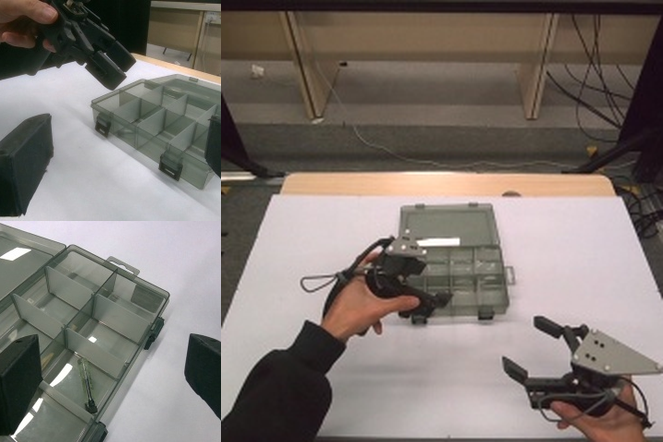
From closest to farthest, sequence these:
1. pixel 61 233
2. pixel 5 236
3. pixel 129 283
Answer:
pixel 129 283 → pixel 5 236 → pixel 61 233

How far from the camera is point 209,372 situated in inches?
2.92

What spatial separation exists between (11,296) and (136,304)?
0.138 metres

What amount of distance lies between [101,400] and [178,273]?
207 mm

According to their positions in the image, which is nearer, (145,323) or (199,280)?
(145,323)

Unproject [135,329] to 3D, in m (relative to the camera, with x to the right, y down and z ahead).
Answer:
(0.025, -0.002, 0.204)

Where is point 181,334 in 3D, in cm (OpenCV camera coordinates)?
(8.2, 0.4, 23.6)

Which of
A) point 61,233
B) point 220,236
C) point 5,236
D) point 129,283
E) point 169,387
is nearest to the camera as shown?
point 169,387

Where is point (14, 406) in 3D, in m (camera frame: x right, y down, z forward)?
(-0.033, 0.026, 0.067)

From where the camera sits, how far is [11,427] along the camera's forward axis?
6.4 centimetres

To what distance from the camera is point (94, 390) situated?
0.616 feet

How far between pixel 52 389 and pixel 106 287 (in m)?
0.120

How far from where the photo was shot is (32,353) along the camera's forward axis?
8.1cm

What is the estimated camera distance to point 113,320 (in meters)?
0.213

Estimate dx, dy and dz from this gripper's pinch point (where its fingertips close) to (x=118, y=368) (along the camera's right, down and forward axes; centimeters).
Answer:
(0.4, 2.5, 6.2)

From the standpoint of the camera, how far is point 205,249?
32.7cm

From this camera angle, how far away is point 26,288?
200mm

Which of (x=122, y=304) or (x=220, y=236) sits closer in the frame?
(x=122, y=304)

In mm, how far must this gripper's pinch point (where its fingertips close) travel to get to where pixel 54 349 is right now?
85

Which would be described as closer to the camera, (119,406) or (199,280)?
(119,406)

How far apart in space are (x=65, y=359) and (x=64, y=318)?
1.98 inches

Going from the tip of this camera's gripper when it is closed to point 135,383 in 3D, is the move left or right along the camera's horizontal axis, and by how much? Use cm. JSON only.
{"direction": "right", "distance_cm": 2.1}

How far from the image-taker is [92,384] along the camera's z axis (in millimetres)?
190

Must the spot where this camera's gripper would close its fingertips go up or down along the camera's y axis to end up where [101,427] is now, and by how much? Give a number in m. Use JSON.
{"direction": "down", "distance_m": 0.064}

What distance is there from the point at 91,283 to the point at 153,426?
6.92 inches

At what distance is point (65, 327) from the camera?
17.5 centimetres

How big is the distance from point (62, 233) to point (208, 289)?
0.229 metres
